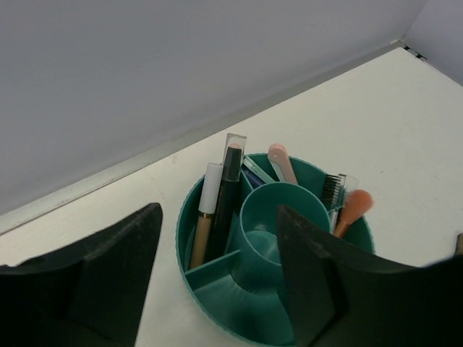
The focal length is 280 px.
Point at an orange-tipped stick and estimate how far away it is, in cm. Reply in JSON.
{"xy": [359, 202], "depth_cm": 21.5}
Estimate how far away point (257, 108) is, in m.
0.42
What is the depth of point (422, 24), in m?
0.56
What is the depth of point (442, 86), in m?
0.48
